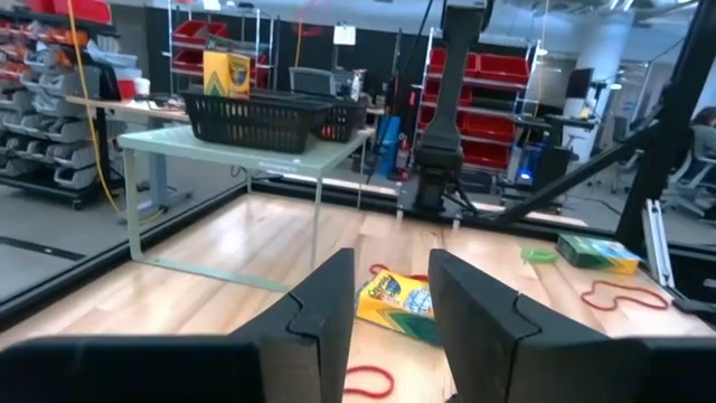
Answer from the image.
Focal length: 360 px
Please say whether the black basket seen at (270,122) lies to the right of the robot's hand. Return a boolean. false
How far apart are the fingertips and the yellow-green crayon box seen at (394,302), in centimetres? 28.2 centimetres
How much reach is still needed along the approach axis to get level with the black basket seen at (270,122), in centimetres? 29.8 centimetres
